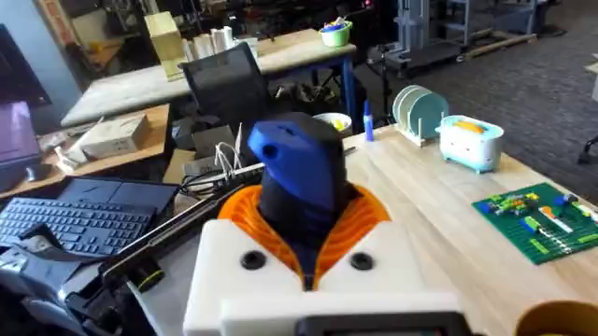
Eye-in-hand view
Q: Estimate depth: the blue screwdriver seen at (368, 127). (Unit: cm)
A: 96.0 cm.
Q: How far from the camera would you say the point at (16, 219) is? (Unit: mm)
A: 858 mm.
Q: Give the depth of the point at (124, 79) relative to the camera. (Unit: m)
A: 2.371 m.
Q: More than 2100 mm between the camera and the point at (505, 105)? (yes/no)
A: Yes.
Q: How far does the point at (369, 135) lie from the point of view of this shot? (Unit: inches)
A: 37.7 in.
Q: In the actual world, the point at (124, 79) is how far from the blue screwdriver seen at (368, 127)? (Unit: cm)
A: 205.9 cm.
